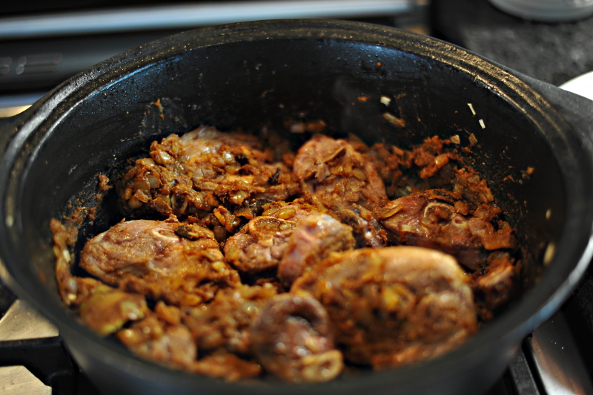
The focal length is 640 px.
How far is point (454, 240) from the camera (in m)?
0.330
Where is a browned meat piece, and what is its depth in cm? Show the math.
Location: (393, 303)
Edges: (292, 288), (474, 316)
Apparent size = √((474 - 292)² + (316 - 288)²) = 184 px
Real size ≈ 8.0 cm
Depth = focal length · real size / apparent size = 640 · 8.0 / 184 = 27.8 cm
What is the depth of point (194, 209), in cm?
36.4
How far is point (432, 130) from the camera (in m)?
0.371
